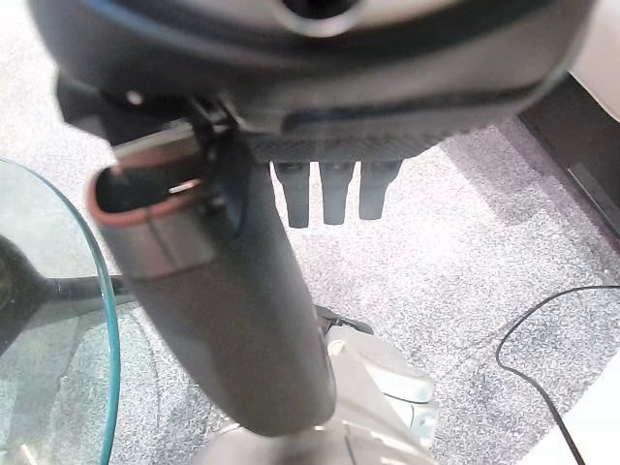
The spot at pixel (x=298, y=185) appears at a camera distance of 0.117 m.
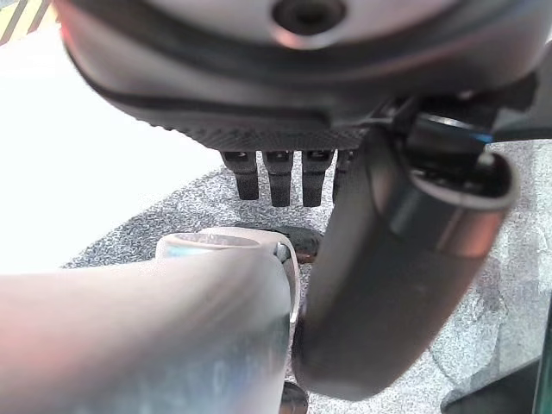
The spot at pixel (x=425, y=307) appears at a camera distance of 0.072 m.
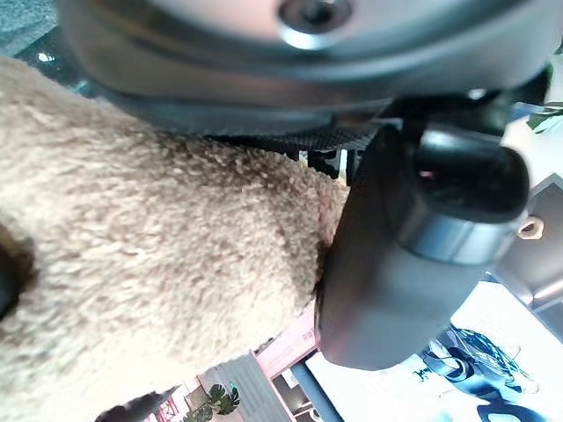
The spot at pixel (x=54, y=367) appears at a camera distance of 0.072 m.
